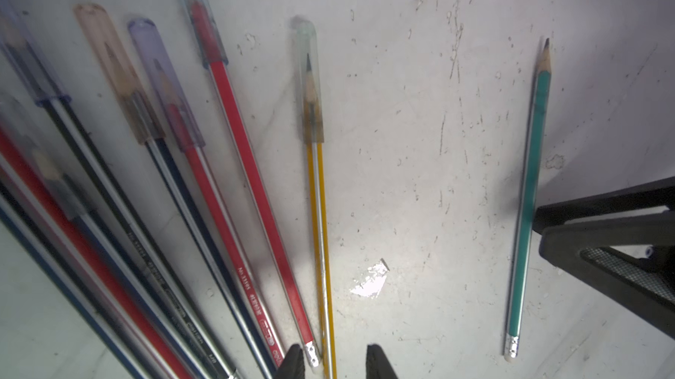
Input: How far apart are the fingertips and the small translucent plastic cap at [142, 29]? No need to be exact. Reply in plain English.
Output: roughly 6 inches
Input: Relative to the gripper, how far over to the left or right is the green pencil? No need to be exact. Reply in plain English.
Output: I'd say 5 inches right.
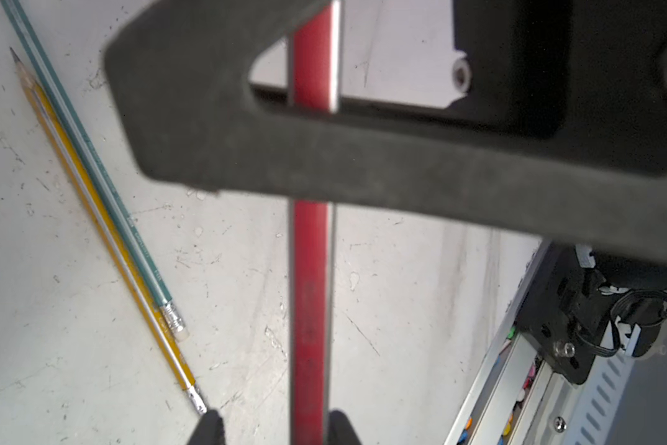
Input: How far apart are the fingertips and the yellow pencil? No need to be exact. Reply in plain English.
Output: roughly 7 inches
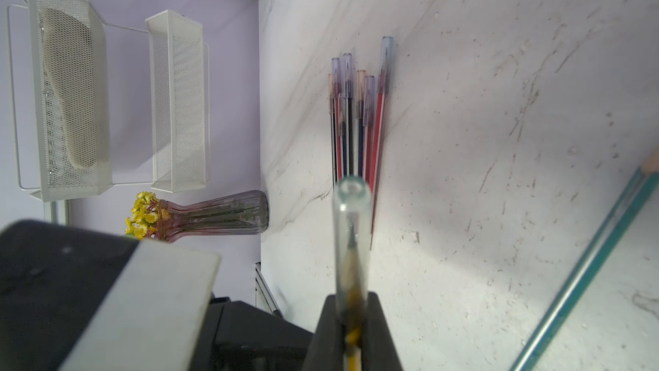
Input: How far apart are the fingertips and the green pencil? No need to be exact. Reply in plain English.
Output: roughly 5 inches
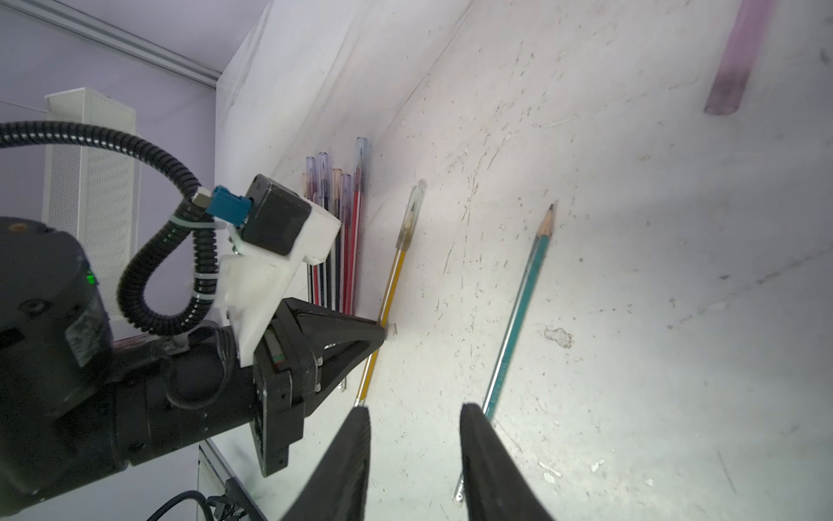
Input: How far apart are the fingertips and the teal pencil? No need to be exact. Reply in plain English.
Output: roughly 5 inches
